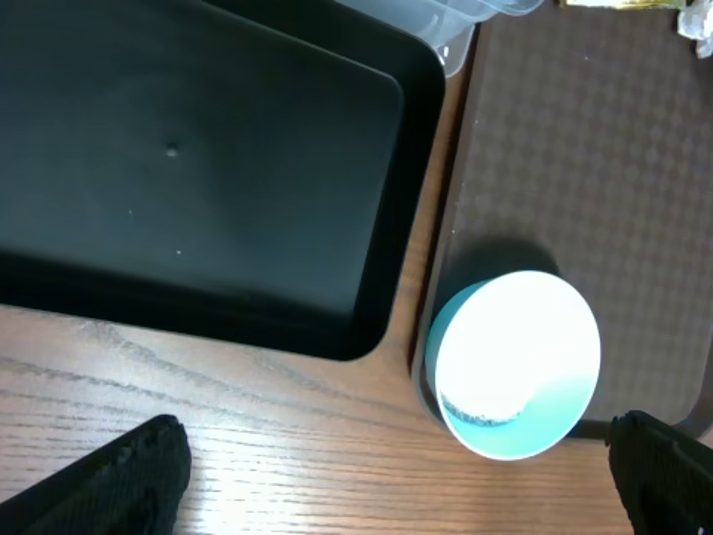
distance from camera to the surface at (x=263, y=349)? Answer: 0.295 meters
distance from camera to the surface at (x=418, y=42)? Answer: 0.267 meters
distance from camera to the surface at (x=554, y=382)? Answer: 0.321 meters
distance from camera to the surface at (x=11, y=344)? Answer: 0.261 meters
